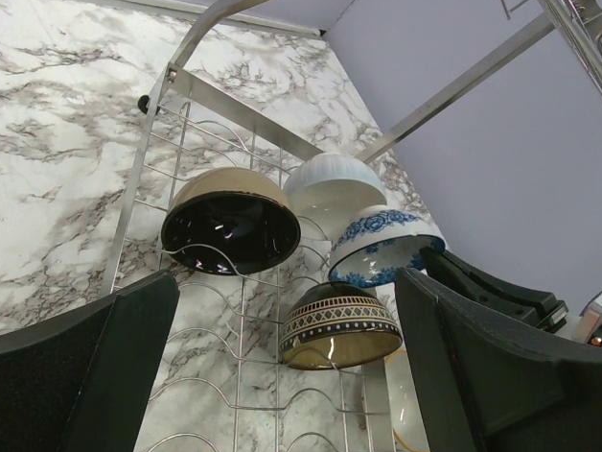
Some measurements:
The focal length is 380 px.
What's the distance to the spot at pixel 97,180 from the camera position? about 34.7 cm
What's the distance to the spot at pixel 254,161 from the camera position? about 50.4 cm
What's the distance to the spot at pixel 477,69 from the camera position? about 37.4 cm
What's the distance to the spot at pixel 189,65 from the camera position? about 49.7 cm
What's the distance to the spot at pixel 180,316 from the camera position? about 34.5 cm
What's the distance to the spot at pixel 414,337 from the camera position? about 12.5 cm
